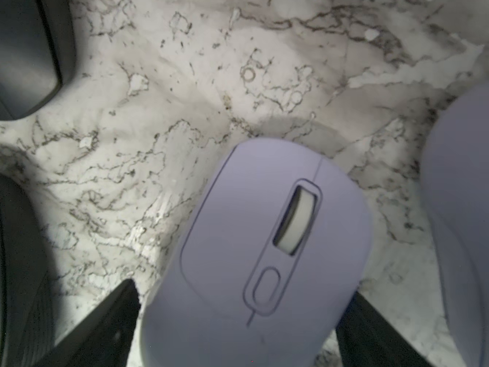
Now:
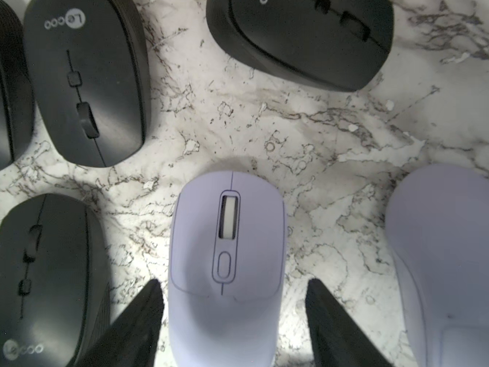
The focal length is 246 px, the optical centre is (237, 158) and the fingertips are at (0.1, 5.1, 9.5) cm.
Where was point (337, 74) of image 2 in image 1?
out of view
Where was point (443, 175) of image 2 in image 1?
out of view
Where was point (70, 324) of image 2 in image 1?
out of view
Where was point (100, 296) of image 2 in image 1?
[33, 290]
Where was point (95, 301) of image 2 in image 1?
[23, 298]
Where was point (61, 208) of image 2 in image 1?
out of view
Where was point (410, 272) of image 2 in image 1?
[463, 245]
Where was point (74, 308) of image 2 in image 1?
out of view
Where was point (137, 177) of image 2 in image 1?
[69, 132]
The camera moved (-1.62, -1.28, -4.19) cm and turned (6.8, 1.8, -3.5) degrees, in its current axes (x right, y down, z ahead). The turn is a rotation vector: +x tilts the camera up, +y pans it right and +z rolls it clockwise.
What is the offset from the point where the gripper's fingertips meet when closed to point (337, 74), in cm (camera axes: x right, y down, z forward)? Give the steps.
In image 1: out of view, so can't triangulate
Depth by eye: about 11.7 cm
Right of the camera: about 4.8 cm
Down from the camera: about -3.7 cm
Offset = (right, down, depth) - fingertips = (4.8, -3.7, 11.7) - (0.1, 5.1, 9.5) = (4.7, -8.8, 2.2) cm
Between the fingers? no
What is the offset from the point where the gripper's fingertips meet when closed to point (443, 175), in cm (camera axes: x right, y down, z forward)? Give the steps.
In image 1: out of view, so can't triangulate
Depth by eye: about 13.1 cm
Right of the camera = (x - centre x) * depth / focal length = (443 - 237) * 13.1 / 246 = 11.0 cm
Down from the camera = (y - centre y) * depth / focal length = (175 - 158) * 13.1 / 246 = 0.9 cm
Offset = (right, down, depth) - fingertips = (11.0, 0.9, 13.1) - (0.1, 5.1, 9.5) = (10.9, -4.2, 3.6) cm
Between the fingers? no
